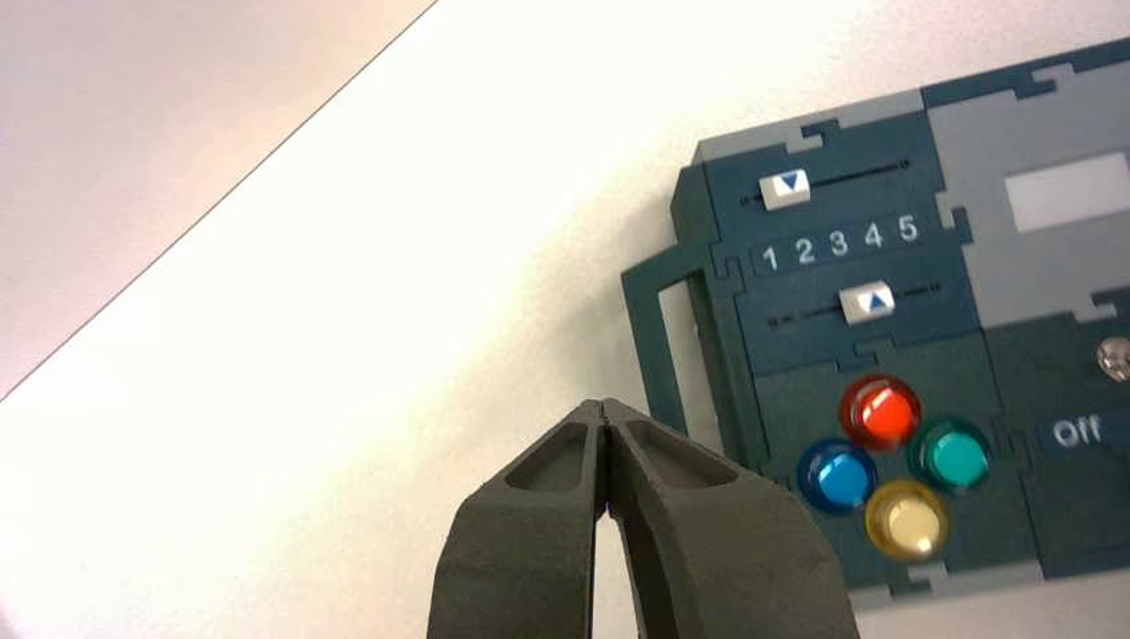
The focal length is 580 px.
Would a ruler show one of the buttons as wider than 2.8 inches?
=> no
